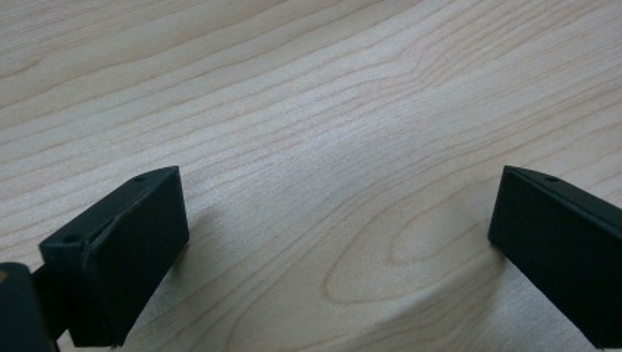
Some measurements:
Find the depth of the point at (47, 27). (in millimeters)
=> 142 millimetres
I want to know how far the point at (104, 21) is from the camera. (in millimeters)
=> 145 millimetres
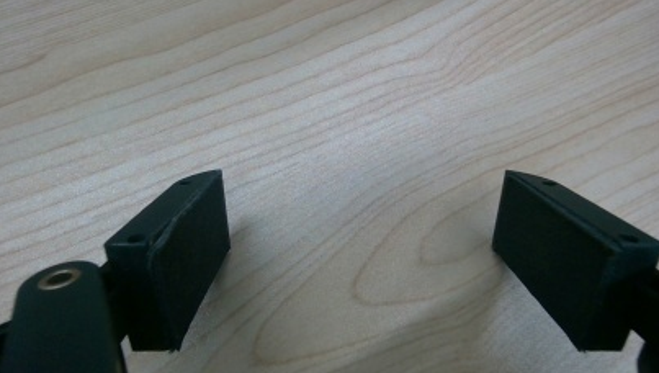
Find the depth of the point at (337, 310). (in millimeters)
=> 104 millimetres
I want to know how far the point at (255, 339) is from the camera. (in millimeters)
=> 100 millimetres
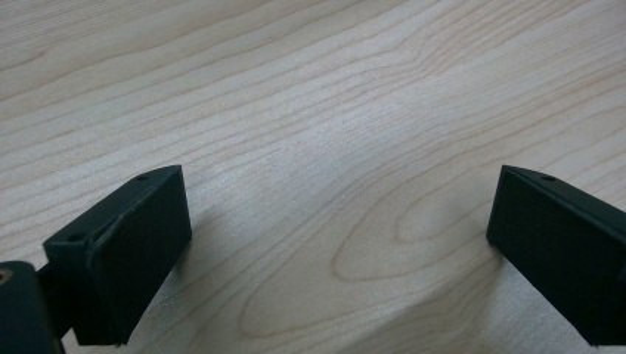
Find the depth of the point at (405, 275). (in millimeters)
=> 101 millimetres
I want to know how far the point at (536, 210) is from the camera. (in millimeters)
=> 75 millimetres
